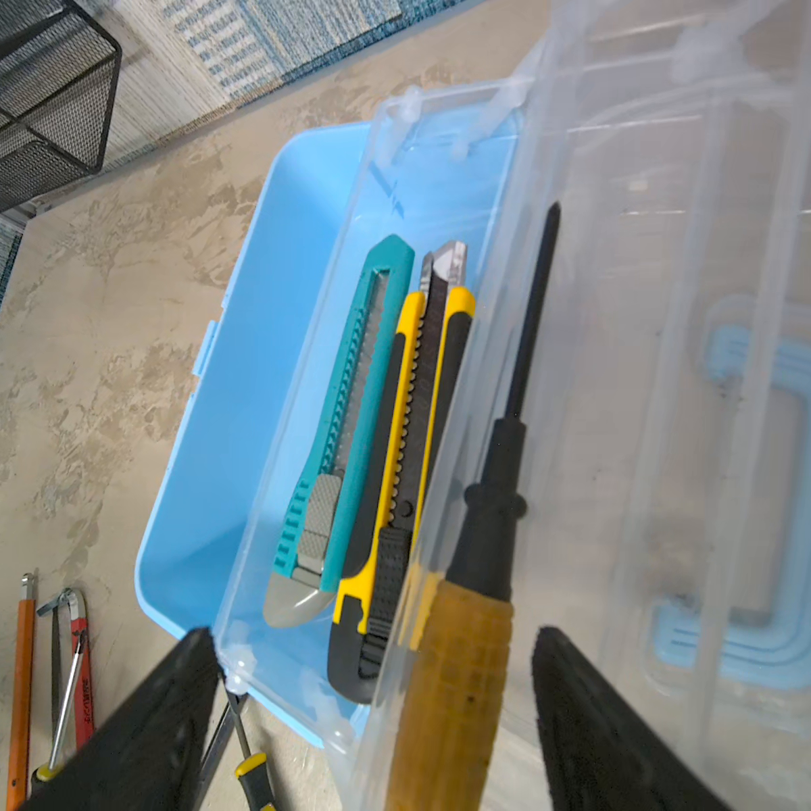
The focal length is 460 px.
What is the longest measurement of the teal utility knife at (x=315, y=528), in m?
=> 0.155 m
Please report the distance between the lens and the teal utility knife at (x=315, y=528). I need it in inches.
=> 7.0 in
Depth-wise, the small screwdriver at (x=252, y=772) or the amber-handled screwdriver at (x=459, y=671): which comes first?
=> the amber-handled screwdriver
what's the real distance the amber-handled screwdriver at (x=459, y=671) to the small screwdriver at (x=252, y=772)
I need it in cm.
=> 21.3 cm
